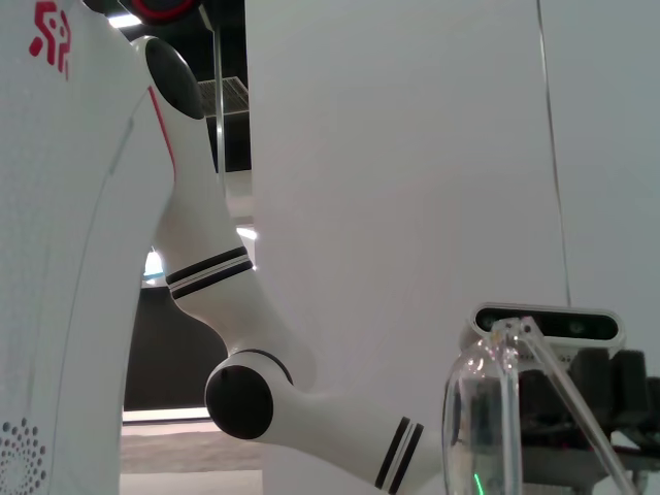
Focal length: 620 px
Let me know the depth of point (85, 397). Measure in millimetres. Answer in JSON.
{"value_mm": 302}
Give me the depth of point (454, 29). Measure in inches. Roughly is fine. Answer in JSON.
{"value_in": 33}
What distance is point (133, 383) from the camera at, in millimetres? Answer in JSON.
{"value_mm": 5122}
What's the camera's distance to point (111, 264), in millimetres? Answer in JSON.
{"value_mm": 334}
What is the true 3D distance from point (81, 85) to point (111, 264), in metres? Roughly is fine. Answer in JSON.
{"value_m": 0.09}
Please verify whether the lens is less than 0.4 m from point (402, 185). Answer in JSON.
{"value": false}
